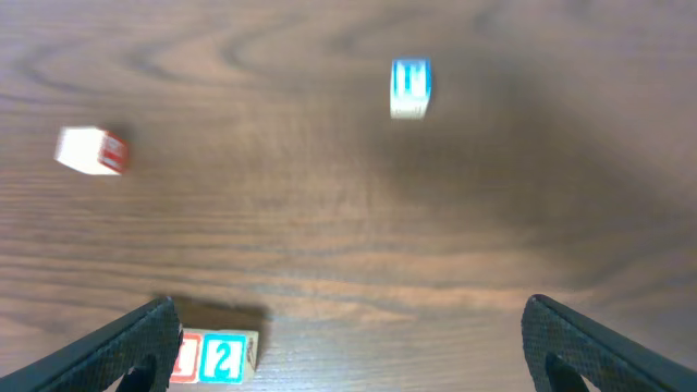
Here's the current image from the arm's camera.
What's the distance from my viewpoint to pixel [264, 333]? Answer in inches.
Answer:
It's about 10.4 inches away.
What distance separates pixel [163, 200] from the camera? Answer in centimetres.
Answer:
Somewhere near 29.9 centimetres.
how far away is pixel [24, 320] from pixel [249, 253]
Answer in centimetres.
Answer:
Estimated: 18.5 centimetres.
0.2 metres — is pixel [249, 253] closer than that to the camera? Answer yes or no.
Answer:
no
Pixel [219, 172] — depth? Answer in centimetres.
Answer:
About 30.3 centimetres from the camera.
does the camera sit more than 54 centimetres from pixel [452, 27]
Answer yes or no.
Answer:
no
